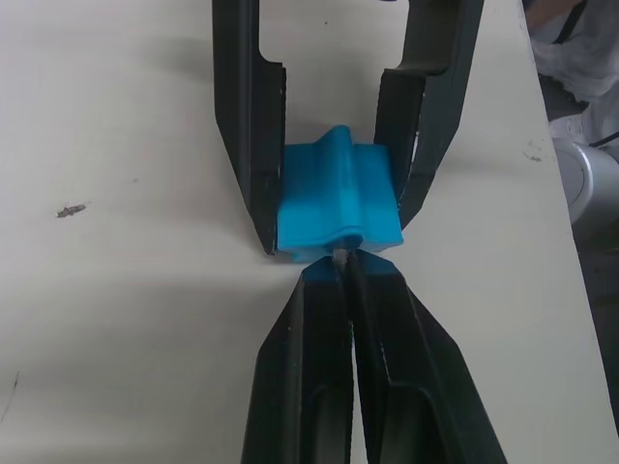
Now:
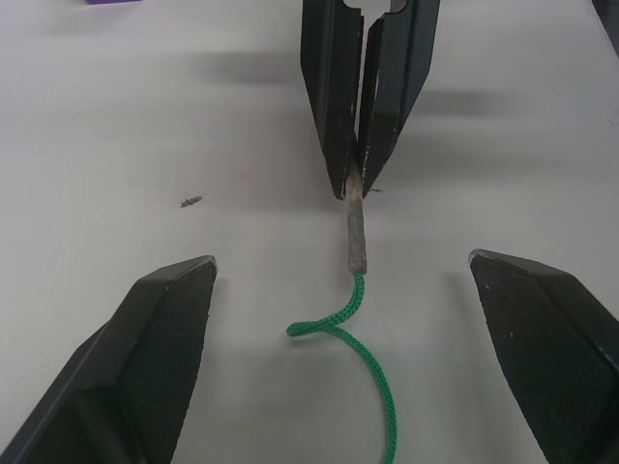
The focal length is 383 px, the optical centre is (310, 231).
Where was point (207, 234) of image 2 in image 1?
[83, 264]
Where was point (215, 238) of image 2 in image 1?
[93, 270]
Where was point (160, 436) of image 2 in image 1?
on the gripper
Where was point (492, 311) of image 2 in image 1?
on the gripper
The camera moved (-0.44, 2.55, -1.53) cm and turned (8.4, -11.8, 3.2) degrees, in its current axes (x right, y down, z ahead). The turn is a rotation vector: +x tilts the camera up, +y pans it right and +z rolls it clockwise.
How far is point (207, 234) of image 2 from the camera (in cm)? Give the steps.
Same point in image 1: (83, 264)
Lens distortion: small
With the camera's turn undone = (83, 264) rotated by (-8.4, 11.8, -3.2) degrees = (179, 326)
Shift in y = 326 − 234 = 92 px
Pixels from centre = 326 − 231 = 95 px
Depth = (focal length × move down − pixels from centre × move ahead) ÷ shift = (383 × 2.55 − 95 × (-1.53)) ÷ 92 = (976.65 − (-145.35)) ÷ 92 = 1122 ÷ 92 = 12.2 cm
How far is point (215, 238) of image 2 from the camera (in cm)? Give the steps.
Same point in image 1: (93, 270)
Lens distortion: small
With the camera's turn undone = (93, 270) rotated by (-8.4, 11.8, -3.2) degrees = (187, 331)
Shift in y = 331 − 238 = 93 px
Pixels from centre = 331 − 231 = 100 px
Depth = (focal length × move down − pixels from centre × move ahead) ÷ shift = (383 × 2.55 − 100 × (-1.53)) ÷ 93 = (976.65 − (-153)) ÷ 93 = 1129.65 ÷ 93 = 12.1 cm
